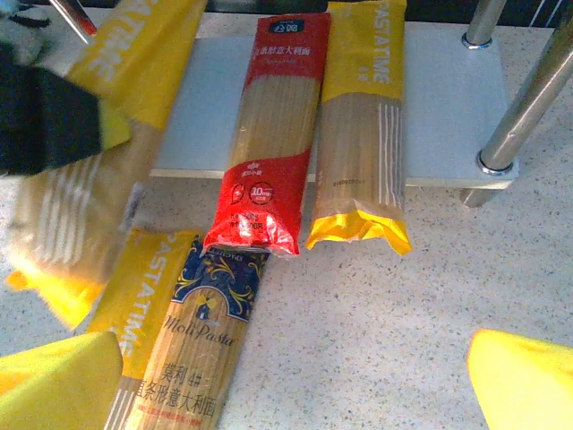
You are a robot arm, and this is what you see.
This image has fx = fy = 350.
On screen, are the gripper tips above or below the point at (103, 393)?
Above
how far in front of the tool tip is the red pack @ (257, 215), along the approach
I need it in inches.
7.4in
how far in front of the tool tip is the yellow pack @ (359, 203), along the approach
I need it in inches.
7.2in
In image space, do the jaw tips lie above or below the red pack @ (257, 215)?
Below
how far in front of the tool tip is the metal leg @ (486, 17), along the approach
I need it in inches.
13.2in
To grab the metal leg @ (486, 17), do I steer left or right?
Right
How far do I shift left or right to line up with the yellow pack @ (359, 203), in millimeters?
54mm to the right
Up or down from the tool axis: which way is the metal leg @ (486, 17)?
Up
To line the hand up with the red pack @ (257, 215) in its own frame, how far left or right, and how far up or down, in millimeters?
27mm to the left and 52mm down
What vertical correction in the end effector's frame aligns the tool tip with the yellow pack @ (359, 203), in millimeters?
39mm down
